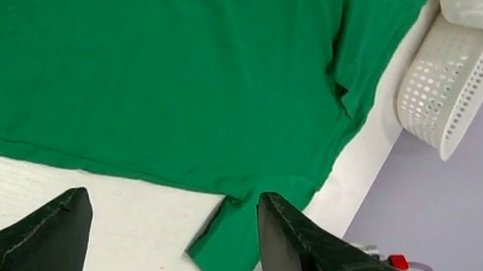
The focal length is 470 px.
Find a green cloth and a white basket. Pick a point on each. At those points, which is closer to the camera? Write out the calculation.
Green cloth: at (188, 24), depth ≈ 28.3 cm
White basket: at (456, 65), depth ≈ 62.7 cm
Depths: 28.3 < 62.7
Closer to the camera: green cloth
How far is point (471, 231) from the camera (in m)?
0.795
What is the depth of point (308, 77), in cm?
44.1
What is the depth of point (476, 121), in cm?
83.1
